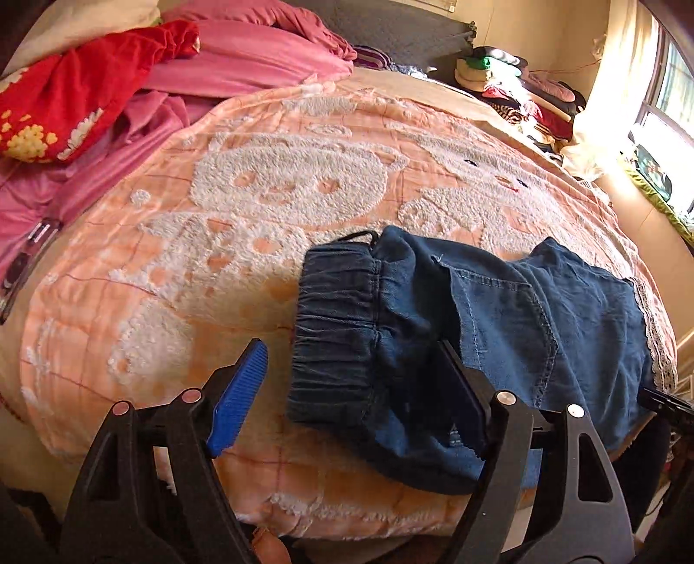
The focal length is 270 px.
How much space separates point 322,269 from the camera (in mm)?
127

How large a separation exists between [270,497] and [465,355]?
12.8cm

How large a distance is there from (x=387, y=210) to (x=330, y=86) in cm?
56.8

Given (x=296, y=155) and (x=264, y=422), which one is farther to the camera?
(x=296, y=155)

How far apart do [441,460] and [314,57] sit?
0.859 m

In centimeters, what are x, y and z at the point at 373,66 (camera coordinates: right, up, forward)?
(16.7, 129.5, 126.8)

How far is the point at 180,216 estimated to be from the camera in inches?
7.87

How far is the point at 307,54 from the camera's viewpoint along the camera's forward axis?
1.772ft

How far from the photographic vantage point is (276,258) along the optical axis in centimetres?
18.8

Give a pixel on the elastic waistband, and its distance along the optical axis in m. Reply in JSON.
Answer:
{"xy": [338, 326], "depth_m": 0.115}

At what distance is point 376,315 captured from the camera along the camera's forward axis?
0.117 metres

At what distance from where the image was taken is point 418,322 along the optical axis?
11.6 cm

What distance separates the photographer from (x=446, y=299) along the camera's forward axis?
0.411 feet

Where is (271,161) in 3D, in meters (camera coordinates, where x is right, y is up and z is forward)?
(-0.084, 0.131, 0.275)

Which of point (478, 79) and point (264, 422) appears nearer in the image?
point (264, 422)

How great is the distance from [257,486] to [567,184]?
0.739m

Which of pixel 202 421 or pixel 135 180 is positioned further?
pixel 135 180

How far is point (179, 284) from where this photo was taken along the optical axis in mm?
160
